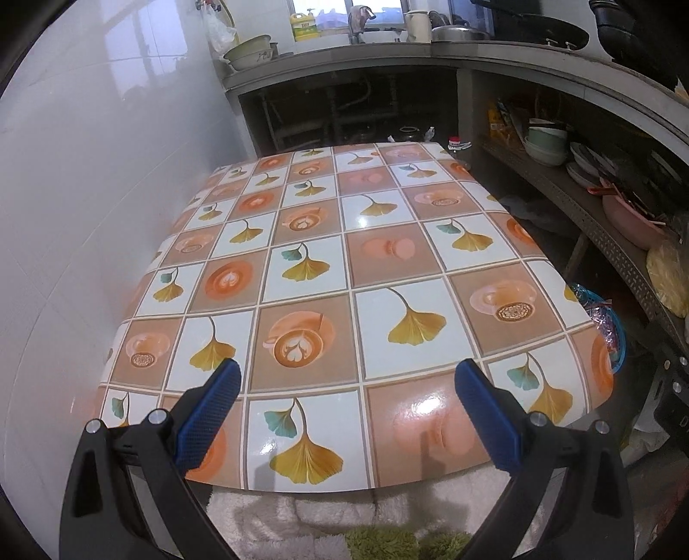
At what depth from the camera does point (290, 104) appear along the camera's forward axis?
1.252 m

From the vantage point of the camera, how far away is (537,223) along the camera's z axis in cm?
91.8

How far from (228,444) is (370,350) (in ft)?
0.461

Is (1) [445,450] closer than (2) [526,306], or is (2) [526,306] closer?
(1) [445,450]

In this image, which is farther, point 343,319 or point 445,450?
point 343,319

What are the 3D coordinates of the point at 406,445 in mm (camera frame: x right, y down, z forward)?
(42, 106, 155)

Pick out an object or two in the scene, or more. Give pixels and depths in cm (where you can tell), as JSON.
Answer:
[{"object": "table", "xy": [388, 241], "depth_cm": 30.1}, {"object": "white wall", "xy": [86, 194]}]

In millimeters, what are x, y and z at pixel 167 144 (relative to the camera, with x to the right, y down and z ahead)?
(-426, -352, 460)

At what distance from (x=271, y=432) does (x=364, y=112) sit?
151.0 cm

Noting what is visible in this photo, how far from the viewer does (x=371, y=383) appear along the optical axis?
0.190m

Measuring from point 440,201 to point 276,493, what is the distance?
38.4 cm

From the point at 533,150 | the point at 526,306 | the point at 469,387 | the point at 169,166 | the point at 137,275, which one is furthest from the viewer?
the point at 533,150

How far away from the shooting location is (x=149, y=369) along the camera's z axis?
0.217 meters

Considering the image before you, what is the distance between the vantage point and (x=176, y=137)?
498 mm

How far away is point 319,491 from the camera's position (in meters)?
0.143

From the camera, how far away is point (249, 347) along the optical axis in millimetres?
231

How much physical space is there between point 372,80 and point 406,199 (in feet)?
3.907

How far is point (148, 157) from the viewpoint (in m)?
0.393
